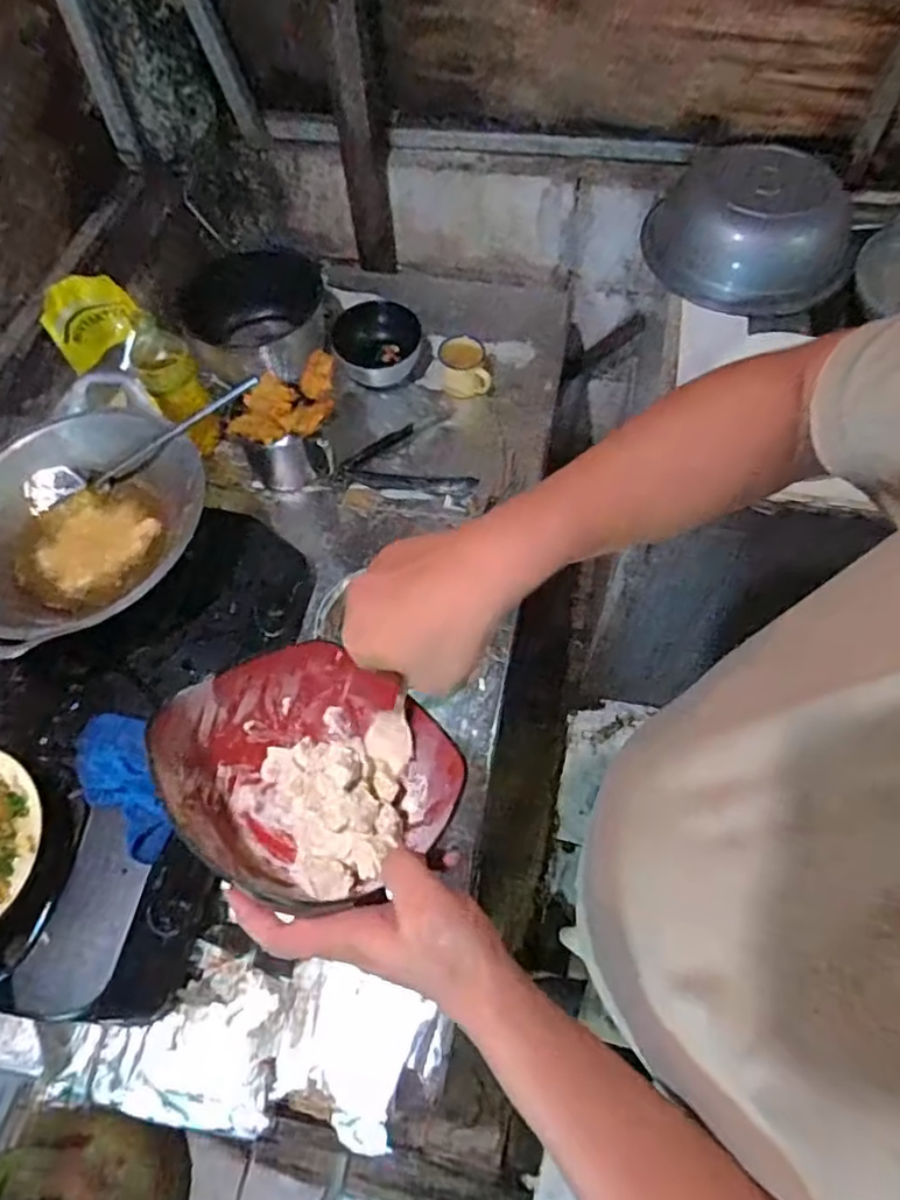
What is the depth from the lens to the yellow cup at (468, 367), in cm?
115.0
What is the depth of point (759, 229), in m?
1.001
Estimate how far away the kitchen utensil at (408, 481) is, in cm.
107.5
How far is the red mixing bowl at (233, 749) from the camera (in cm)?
46.1
